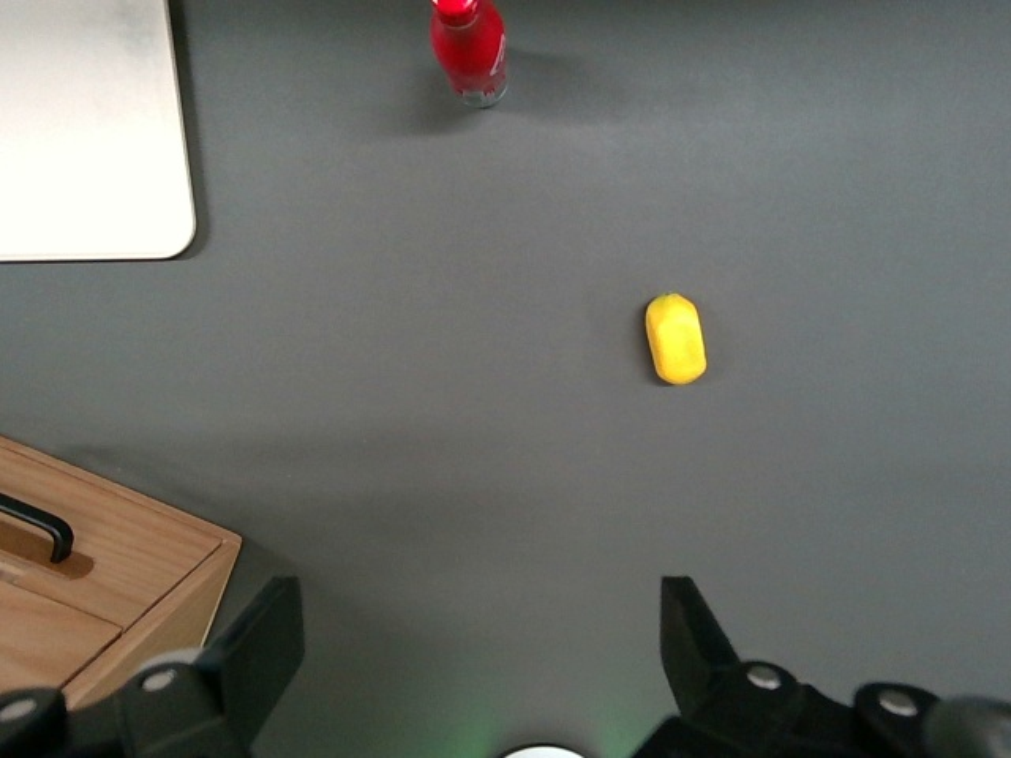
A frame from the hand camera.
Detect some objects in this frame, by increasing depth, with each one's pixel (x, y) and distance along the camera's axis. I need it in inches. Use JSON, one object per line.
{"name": "red bottle", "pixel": [468, 37], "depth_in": 15.2}
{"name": "wooden drawer box", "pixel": [141, 578], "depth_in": 20.6}
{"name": "yellow oblong object", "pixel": [673, 326], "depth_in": 20.9}
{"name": "silver laptop", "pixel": [93, 165], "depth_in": 21.3}

